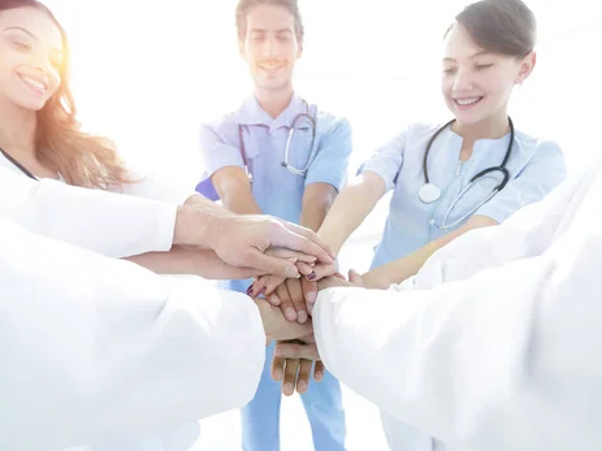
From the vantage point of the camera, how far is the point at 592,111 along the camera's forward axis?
2.29 m

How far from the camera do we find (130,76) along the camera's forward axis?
7.28ft

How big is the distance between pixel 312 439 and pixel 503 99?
109 cm

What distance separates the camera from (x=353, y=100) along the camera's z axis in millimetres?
3187

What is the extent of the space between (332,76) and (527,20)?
2.07m

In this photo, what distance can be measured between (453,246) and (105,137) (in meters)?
0.86

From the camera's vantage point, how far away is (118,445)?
2.39 feet

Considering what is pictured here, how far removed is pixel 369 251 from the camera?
10.9ft

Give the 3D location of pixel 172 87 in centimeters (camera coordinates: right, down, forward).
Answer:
(-66, -70, 240)

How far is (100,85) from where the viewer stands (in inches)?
82.9

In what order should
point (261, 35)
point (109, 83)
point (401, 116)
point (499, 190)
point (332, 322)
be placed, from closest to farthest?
point (332, 322)
point (499, 190)
point (261, 35)
point (109, 83)
point (401, 116)

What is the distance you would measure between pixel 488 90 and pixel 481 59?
0.24ft

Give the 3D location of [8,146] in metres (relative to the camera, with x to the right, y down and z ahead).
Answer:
(-0.64, -0.17, 1.01)

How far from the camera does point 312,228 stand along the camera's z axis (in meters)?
1.24

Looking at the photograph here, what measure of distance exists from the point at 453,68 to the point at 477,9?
0.13 m

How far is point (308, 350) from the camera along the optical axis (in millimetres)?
973

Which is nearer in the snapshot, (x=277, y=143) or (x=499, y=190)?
(x=499, y=190)

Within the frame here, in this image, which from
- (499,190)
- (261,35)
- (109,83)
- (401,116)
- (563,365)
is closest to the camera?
(563,365)

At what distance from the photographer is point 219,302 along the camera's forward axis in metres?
0.56

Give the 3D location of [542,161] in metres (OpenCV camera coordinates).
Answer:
(0.56, -0.15, 1.13)

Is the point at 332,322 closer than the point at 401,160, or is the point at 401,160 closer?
the point at 332,322

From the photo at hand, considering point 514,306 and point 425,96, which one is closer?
point 514,306

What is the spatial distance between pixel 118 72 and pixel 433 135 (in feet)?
5.14
